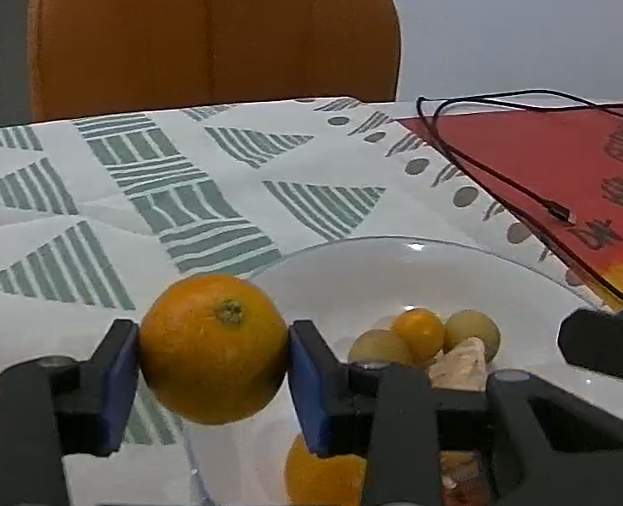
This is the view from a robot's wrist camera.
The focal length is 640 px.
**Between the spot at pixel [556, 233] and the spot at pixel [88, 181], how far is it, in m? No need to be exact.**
~0.32 m

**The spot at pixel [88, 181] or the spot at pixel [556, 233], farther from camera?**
the spot at pixel [556, 233]

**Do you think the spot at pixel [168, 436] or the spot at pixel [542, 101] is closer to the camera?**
the spot at pixel [168, 436]

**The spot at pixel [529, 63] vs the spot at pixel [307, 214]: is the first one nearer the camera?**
no

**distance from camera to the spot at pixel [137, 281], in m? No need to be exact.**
~0.31 m

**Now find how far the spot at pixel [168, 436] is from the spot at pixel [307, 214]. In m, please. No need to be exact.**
~0.18 m

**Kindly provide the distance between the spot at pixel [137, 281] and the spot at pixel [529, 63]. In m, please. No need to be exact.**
~0.87 m

